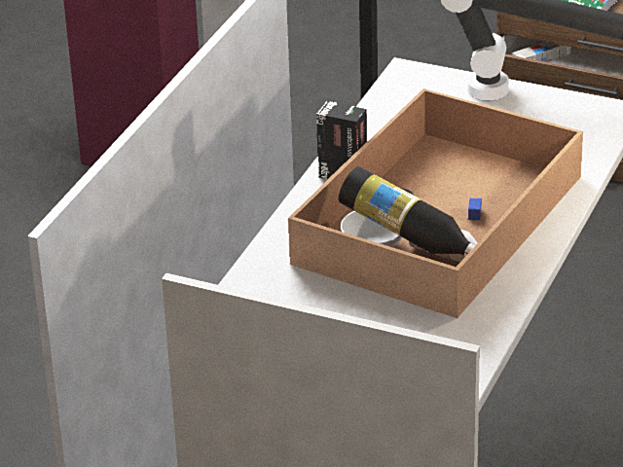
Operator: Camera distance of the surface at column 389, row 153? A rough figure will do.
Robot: 4.8m
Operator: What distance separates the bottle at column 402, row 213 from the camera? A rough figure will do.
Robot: 4.4m
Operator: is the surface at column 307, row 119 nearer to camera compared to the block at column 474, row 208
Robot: Nope
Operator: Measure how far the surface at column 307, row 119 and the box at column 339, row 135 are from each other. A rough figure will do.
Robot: 1.9m
